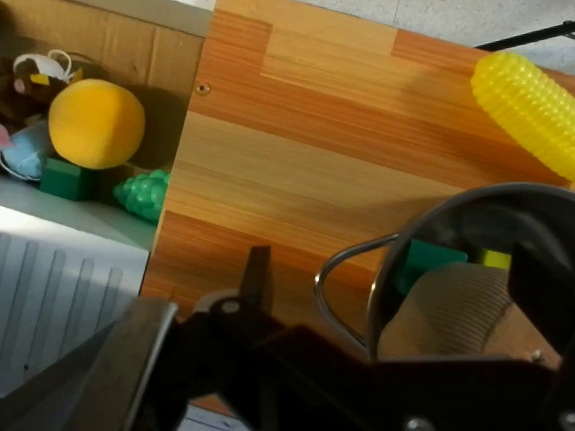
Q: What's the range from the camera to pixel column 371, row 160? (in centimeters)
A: 26.4
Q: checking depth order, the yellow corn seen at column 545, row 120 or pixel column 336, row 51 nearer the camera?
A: yellow corn seen at column 545, row 120
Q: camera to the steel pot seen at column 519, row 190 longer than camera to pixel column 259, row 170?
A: No.
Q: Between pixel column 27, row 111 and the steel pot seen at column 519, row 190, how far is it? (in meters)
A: 0.360
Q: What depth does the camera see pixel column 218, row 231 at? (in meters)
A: 0.283
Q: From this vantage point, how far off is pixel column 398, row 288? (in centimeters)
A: 22.8
